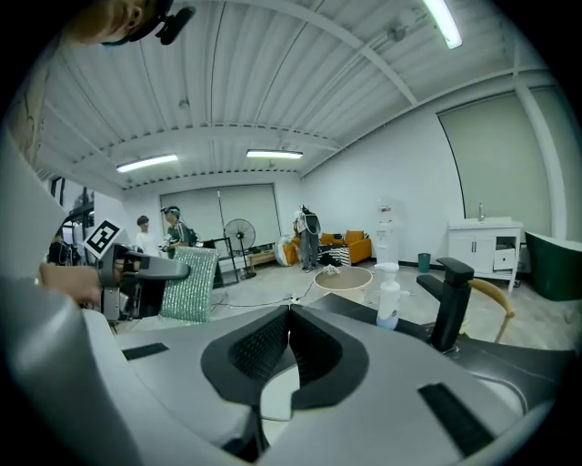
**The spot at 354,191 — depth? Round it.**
Maybe 293 centimetres.

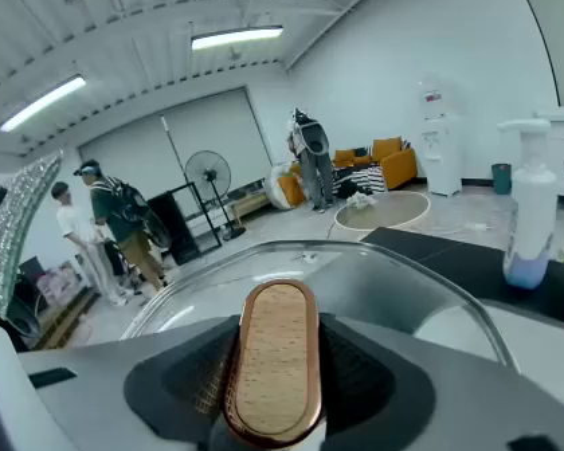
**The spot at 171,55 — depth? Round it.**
Maybe 213 centimetres.

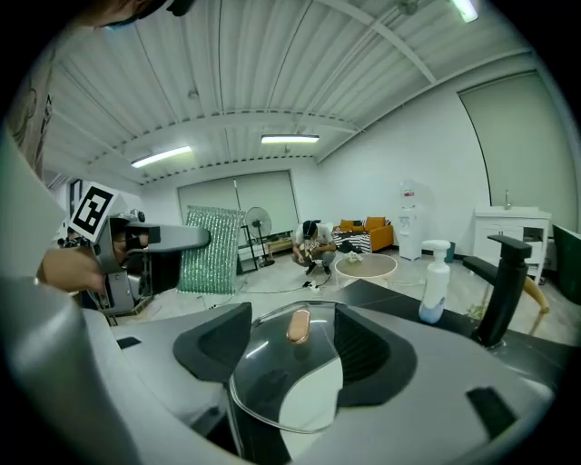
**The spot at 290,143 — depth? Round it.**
Maybe 311 centimetres.

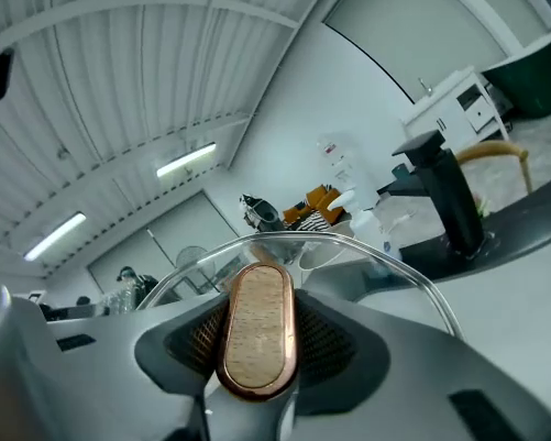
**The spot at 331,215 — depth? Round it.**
Maybe 276 centimetres.

